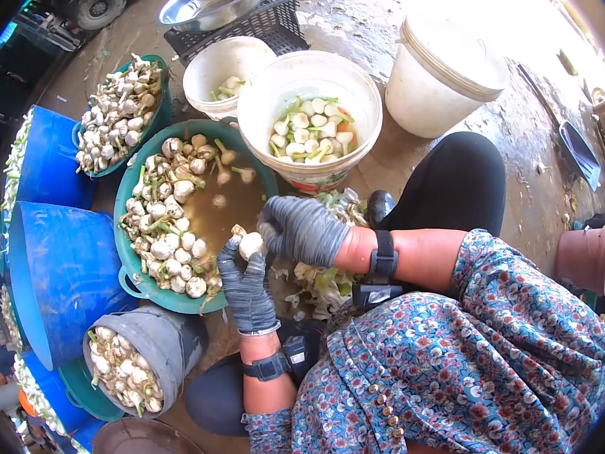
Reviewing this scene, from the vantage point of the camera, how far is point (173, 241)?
561mm

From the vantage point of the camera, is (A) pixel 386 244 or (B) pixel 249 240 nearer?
(A) pixel 386 244

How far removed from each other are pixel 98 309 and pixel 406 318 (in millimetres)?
848

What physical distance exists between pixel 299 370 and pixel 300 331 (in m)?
0.295

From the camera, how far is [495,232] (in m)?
0.289

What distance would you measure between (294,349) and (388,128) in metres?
0.750

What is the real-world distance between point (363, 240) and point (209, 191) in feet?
1.578

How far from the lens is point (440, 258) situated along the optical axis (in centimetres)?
26.5

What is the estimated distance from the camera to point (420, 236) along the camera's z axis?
0.285 meters

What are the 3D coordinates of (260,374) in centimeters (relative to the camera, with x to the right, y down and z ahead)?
(-6.1, 21.6, 28.8)

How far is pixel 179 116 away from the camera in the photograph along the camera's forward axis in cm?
75.8

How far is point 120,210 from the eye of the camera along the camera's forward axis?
58.6cm

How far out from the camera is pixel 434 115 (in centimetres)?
51.8

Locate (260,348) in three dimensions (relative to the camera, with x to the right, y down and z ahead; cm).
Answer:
(-6.0, 17.6, 30.0)

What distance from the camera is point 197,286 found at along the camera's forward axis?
0.579 m

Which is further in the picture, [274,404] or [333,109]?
[333,109]

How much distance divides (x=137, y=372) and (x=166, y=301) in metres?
0.229

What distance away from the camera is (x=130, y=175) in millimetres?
585

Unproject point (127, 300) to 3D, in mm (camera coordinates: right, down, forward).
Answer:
(-666, 278, 668)

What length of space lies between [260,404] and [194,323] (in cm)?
47.1

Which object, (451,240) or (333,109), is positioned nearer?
(451,240)
